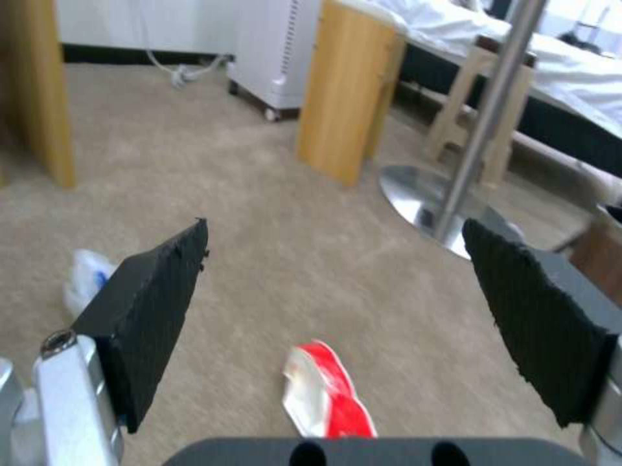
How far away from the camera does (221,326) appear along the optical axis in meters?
0.527

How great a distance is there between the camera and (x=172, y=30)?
1.432 meters

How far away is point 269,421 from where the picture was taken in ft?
1.427

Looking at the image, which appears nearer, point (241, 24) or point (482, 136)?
point (482, 136)

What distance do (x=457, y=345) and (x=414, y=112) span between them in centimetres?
190.2

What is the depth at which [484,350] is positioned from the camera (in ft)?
2.168

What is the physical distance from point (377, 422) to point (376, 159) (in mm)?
999

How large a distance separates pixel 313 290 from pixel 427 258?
1.270 ft

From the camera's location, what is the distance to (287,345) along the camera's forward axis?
53.5 cm

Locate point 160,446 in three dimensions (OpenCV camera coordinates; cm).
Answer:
(-18.4, 19.9, 37.8)

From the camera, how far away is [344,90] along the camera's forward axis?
976mm

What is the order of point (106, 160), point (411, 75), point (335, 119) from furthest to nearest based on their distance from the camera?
point (411, 75) → point (335, 119) → point (106, 160)

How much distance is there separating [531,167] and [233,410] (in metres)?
2.321

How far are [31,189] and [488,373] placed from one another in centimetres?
95.5

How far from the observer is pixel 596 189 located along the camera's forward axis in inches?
83.34

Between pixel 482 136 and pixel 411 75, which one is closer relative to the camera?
pixel 482 136

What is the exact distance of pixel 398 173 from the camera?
1.241 m

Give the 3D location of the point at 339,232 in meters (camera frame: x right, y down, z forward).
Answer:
(0.075, 0.006, 0.843)

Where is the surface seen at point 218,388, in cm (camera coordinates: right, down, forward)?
(-13.5, 17.2, 44.9)

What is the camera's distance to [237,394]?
1.481ft

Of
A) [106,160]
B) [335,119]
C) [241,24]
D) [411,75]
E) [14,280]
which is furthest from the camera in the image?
[411,75]

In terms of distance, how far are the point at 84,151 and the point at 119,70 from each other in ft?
1.994

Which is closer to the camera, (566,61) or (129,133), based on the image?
(129,133)
